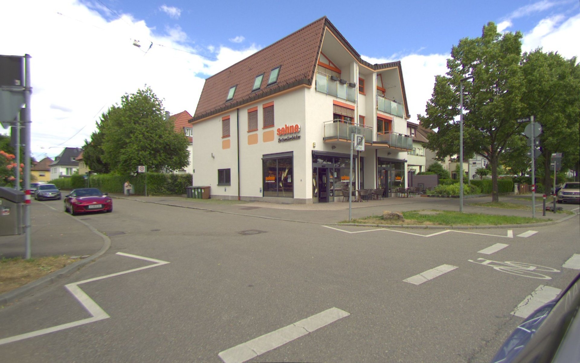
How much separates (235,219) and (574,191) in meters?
24.2

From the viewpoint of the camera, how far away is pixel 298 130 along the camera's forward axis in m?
17.8

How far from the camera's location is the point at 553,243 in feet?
23.4

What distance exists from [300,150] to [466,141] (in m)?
9.64

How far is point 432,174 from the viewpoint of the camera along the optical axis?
1184 inches

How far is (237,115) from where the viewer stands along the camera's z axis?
22479 millimetres

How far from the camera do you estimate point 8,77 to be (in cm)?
561

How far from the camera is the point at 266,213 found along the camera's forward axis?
13.8 metres

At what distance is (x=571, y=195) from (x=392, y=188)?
12.0 meters

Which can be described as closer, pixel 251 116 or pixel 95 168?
pixel 251 116

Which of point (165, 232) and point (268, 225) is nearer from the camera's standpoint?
point (165, 232)

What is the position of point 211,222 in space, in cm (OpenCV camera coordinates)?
(-282, 158, 1124)

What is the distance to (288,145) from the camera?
18513 mm

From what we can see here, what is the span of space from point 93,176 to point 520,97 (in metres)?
47.3

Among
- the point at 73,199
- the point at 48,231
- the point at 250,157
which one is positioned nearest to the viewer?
the point at 48,231

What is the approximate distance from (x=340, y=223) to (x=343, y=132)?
8561 mm

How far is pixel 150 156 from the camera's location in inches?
1203

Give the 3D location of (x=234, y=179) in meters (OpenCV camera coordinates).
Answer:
(-3.93, 0.08, 22.92)

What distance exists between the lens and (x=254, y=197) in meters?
21.1

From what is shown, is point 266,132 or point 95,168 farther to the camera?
point 95,168

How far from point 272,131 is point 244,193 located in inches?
200

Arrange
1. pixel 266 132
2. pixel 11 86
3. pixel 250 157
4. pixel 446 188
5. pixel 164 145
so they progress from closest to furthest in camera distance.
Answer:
1. pixel 11 86
2. pixel 266 132
3. pixel 250 157
4. pixel 446 188
5. pixel 164 145

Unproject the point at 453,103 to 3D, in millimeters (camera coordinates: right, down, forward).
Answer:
(10131, -4368, 18144)
